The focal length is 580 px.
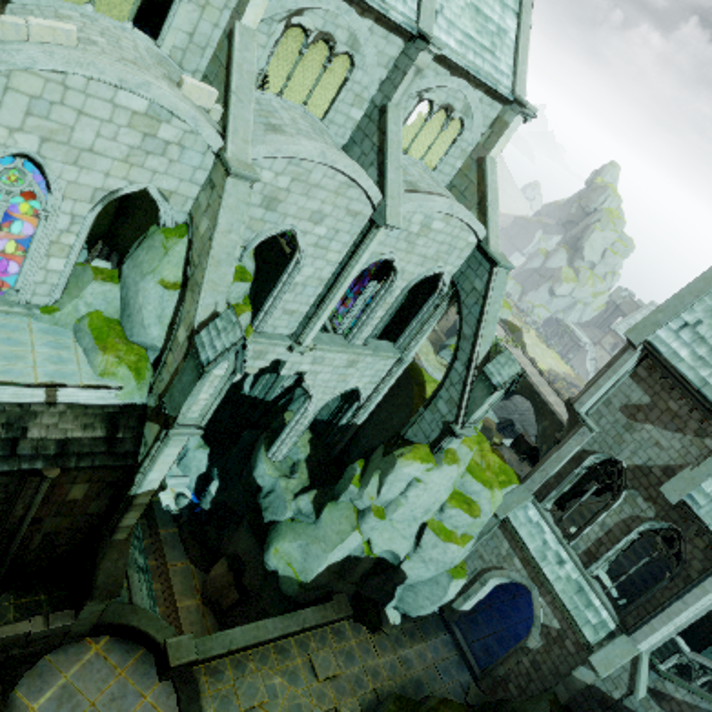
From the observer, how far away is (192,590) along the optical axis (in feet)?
106

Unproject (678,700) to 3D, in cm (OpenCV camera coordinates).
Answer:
(1217, 1278, 2243)

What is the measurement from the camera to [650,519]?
22.8m

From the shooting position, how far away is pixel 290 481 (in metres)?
27.7

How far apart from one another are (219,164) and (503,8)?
47.7ft

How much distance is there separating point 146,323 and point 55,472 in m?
4.38

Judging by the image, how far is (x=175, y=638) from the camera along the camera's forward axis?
21240 mm

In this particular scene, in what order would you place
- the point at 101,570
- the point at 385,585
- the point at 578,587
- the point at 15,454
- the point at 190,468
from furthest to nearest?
the point at 190,468 > the point at 385,585 > the point at 578,587 > the point at 101,570 > the point at 15,454

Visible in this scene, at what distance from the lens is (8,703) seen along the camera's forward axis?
1866 cm

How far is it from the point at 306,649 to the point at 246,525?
7572mm

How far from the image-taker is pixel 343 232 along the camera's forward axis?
1977 centimetres

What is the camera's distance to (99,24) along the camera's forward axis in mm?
14652

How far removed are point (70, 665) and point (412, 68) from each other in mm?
22161

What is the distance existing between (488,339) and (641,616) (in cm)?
1214

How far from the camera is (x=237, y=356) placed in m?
14.6

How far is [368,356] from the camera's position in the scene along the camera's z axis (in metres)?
25.2

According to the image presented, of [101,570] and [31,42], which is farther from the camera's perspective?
[101,570]

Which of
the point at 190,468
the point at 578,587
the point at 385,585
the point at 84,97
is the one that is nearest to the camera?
the point at 84,97

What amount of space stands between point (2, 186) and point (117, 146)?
2794 millimetres

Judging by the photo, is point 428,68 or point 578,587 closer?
point 428,68

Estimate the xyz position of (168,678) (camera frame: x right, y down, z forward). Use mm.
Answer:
(-6136, 10612, 21247)

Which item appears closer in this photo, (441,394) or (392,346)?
(441,394)

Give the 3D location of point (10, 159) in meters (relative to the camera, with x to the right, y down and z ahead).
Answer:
(-25.37, -14.72, 43.80)
